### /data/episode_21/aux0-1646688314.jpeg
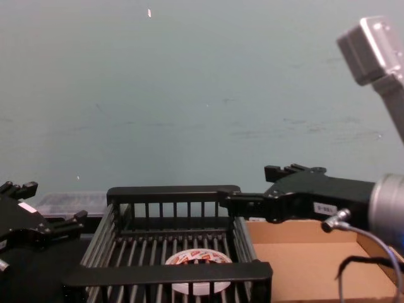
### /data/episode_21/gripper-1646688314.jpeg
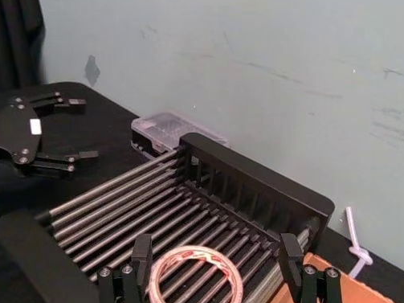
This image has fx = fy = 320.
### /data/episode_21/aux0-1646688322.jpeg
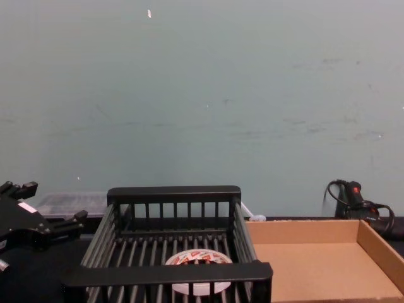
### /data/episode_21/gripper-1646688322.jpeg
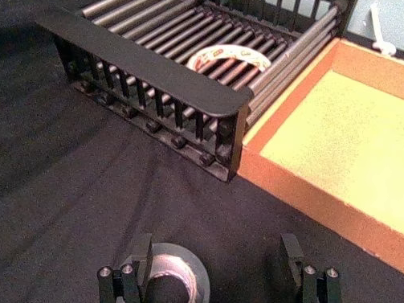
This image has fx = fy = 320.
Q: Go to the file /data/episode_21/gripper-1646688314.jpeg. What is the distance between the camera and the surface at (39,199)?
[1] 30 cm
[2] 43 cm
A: 2
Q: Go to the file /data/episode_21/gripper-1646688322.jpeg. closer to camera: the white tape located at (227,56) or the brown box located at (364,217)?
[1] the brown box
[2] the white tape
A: 1
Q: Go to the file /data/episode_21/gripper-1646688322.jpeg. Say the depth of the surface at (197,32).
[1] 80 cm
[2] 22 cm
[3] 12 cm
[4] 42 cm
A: 4
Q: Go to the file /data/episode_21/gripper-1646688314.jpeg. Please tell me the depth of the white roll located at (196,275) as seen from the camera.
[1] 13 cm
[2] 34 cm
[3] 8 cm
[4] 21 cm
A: 2
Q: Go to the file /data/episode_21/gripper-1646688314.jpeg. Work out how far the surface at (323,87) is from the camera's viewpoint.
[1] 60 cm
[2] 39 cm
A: 2
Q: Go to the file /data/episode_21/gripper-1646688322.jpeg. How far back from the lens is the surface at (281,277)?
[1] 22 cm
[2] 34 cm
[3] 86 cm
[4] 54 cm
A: 1
